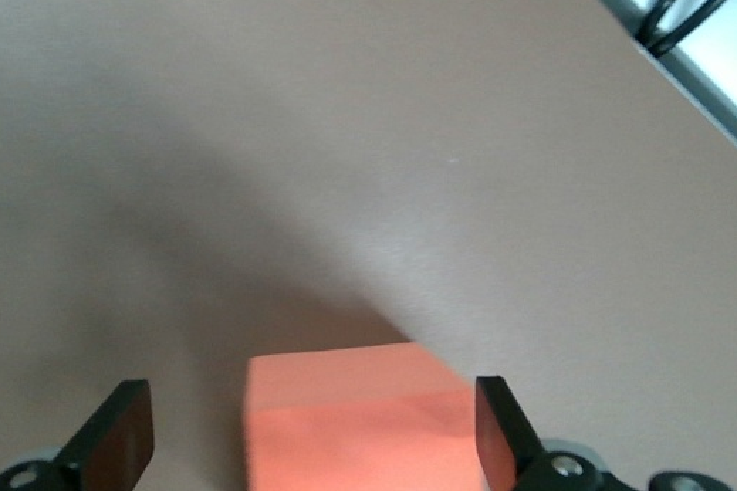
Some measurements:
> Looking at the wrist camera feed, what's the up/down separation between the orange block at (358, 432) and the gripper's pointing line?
Go 0.003 m down.
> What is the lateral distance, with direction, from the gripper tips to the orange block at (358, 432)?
My estimate is 0.013 m right.
